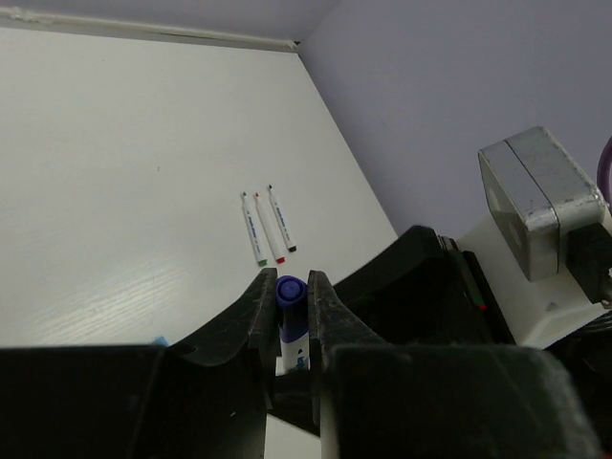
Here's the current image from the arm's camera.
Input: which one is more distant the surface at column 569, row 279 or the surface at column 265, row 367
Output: surface at column 569, row 279
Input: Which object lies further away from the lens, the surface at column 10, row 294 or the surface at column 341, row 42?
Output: surface at column 341, row 42
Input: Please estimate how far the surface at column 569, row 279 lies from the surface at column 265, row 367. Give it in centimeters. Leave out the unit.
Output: 12.1
